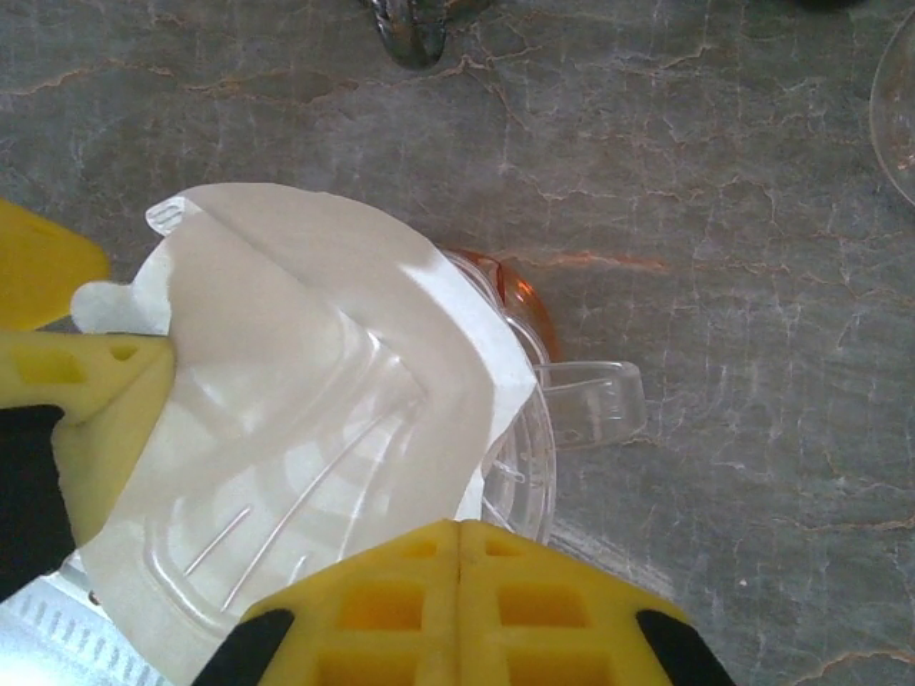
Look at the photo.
Operator: What's the range from the camera to the white paper coffee filter at (286, 372)? Report lengths in mm. Leave out the unit.
Robot: 131
Operator: For the gripper to line up with the white paper coffee filter at (286, 372), what vertical move in the tool frame is needed? Report lengths in mm.
Robot: up: 8
Operator: Relative to where the hand is now, is the white paper coffee filter at (286, 372) left or right?
Robot: left
